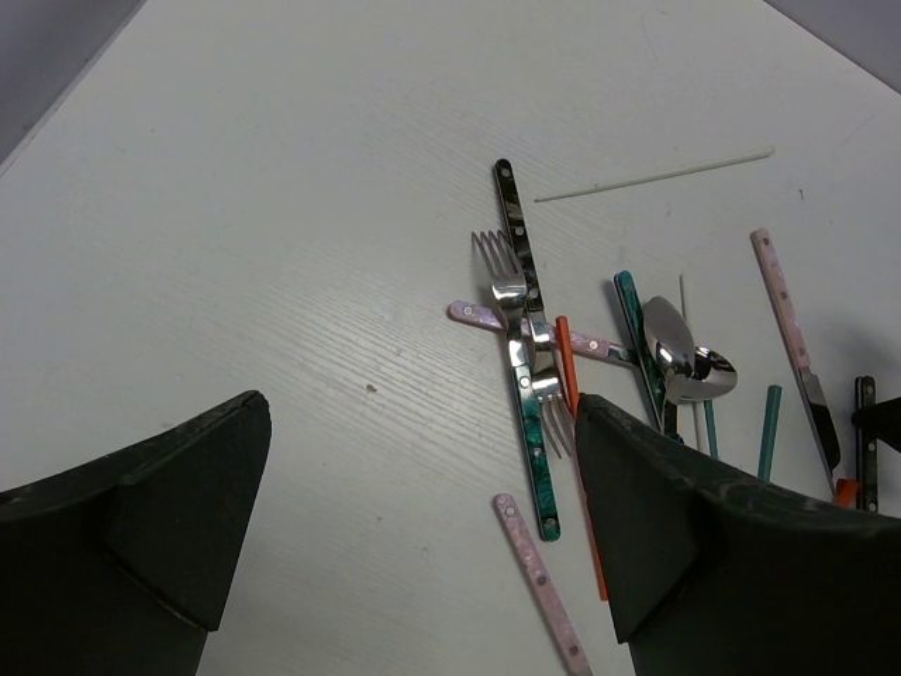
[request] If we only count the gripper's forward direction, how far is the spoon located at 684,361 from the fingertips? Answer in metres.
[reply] 0.152 m
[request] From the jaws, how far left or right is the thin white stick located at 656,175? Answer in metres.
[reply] right: 0.174 m
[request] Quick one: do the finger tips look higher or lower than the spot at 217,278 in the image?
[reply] lower
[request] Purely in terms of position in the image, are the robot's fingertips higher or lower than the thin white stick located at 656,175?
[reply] lower
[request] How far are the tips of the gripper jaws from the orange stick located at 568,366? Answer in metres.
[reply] 0.238 m
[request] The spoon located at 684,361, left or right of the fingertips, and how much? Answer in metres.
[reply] right: 0.174 m
